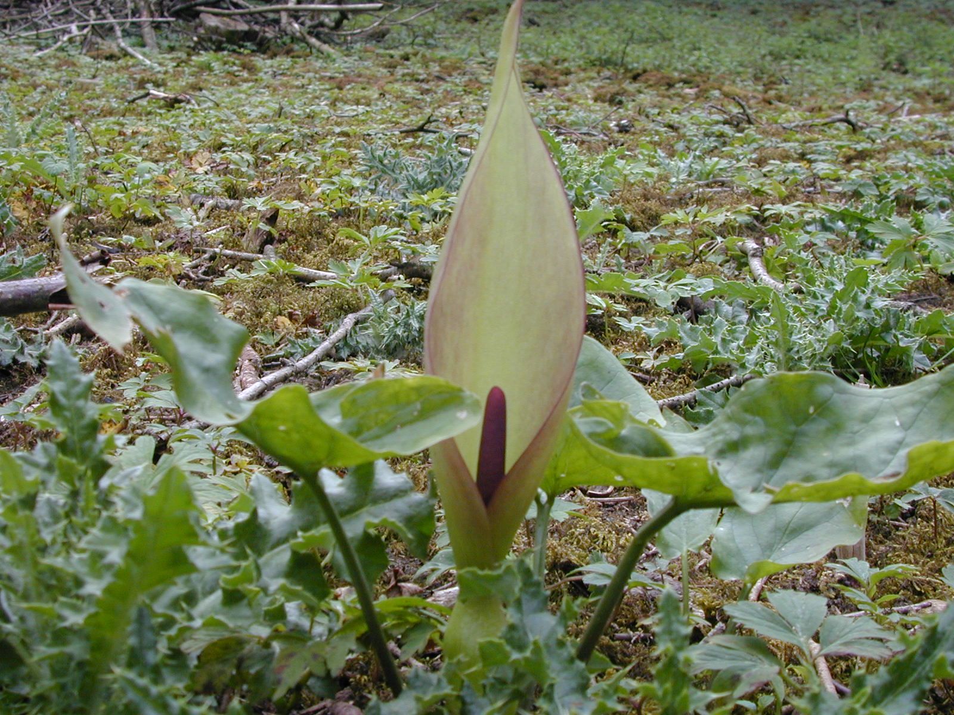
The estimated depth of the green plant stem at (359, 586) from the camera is 0.45 m.
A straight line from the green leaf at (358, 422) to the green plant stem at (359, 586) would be 0.07 m long.
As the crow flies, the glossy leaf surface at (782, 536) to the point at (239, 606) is 0.24 m.
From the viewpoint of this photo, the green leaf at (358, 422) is 0.43 m away.
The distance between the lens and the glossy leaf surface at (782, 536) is 0.53 m.
